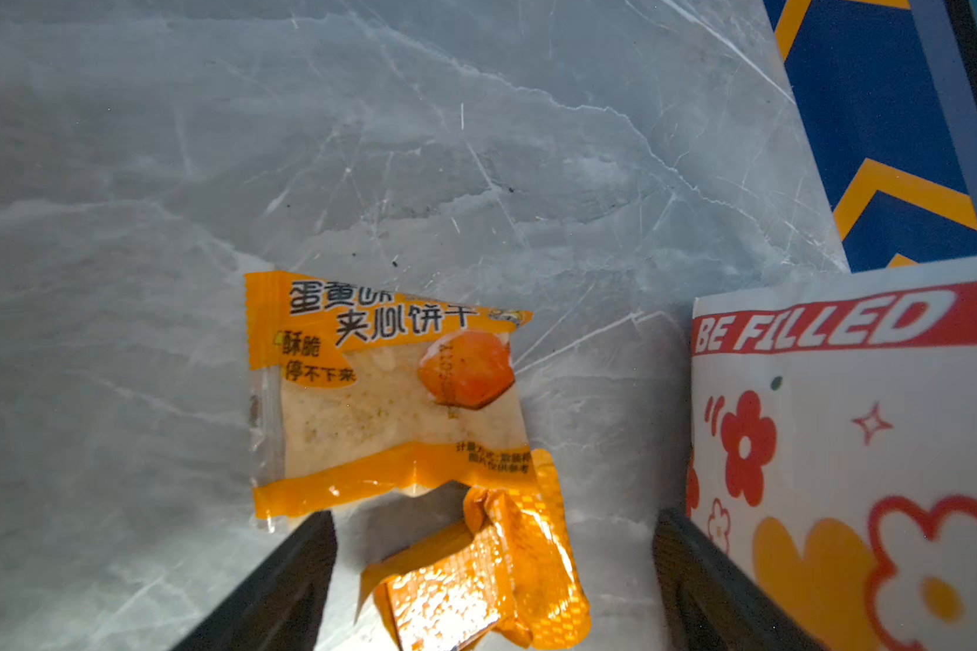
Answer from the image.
[request] Which sideways move, left or right, lines the gripper up with the flat packet located at column 386, row 389?
[reply] left
[request] The crumpled sachet located at column 483, row 591 remains still. In the picture, must the flat packet located at column 386, row 389 travel down or up to get to it?
[reply] down
[request] Determine whether a 0.02 metres forward translation of the gripper leaves the fingertips short of the point level with the flat packet located at column 386, row 389. Write 1 for yes and 0 for no.
[reply] 1
